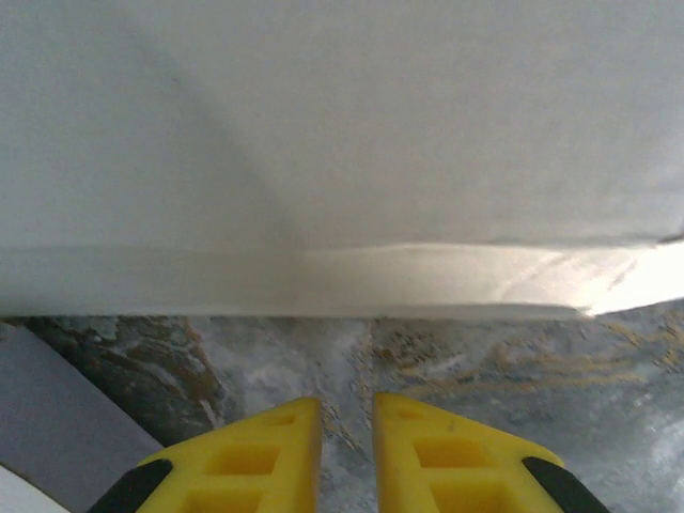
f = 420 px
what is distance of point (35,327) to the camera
approx. 0.100 metres

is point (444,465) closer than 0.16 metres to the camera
yep

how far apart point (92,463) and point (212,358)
approx. 0.033 metres

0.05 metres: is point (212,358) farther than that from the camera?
yep

